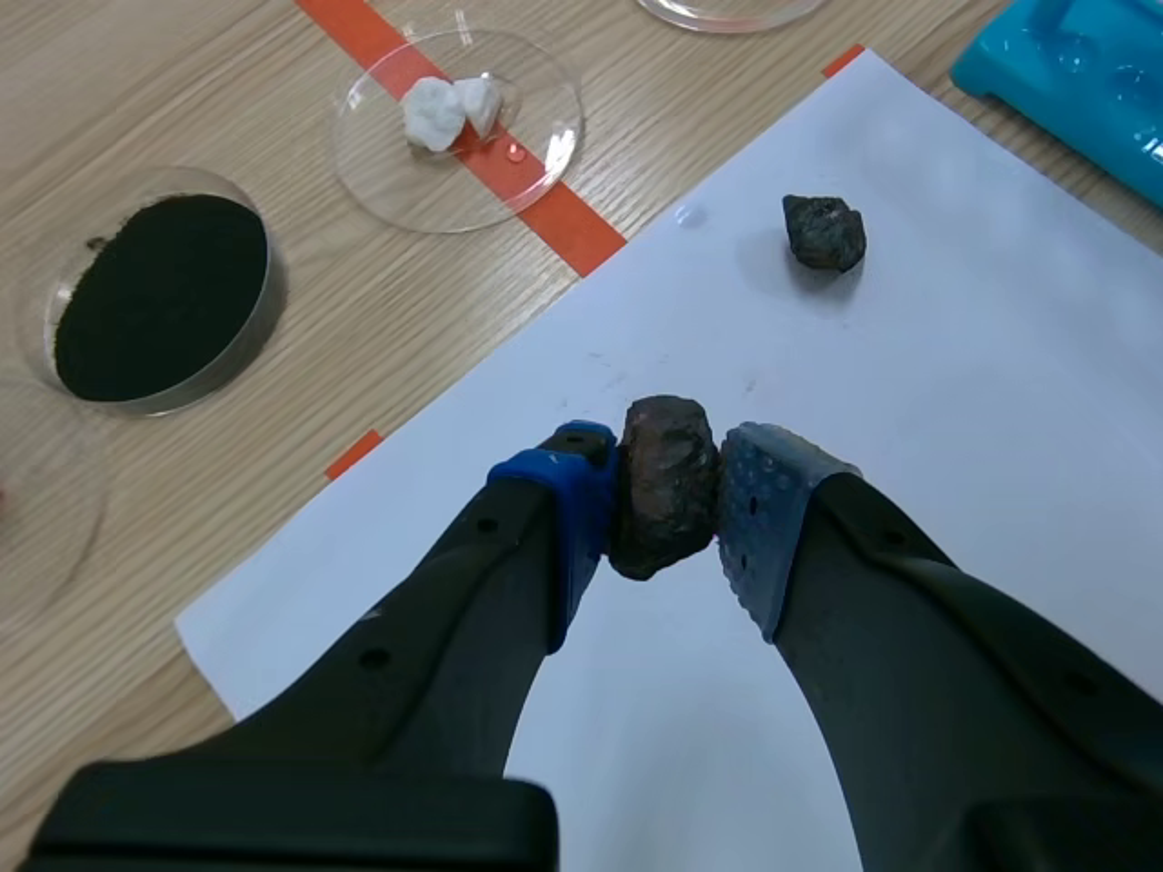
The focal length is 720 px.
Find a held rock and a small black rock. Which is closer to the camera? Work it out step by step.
Held rock: pixel (656, 478), depth ≈ 11.7 cm
Small black rock: pixel (824, 235), depth ≈ 21.2 cm
Compare the depths: 11.7 < 21.2
Answer: held rock
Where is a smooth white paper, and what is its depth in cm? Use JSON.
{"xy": [964, 436], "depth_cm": 20.7}
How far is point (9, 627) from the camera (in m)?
0.21
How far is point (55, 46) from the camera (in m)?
0.28
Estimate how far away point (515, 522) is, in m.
0.09
